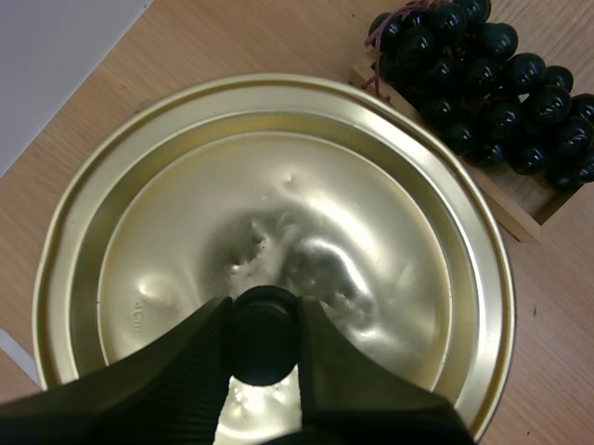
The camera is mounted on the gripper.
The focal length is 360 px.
How far is the spot at [361, 341] from me, looking through this camera? Report lengths in cm. No need to be exact.
15 cm.

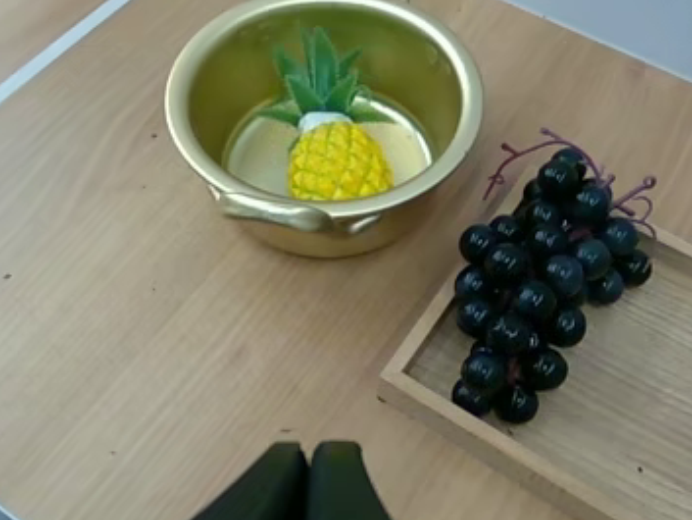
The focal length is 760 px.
How far is the spot at [563, 175] from me, looking through this camera? Report lengths in cm. No need to be exact.
39 cm.

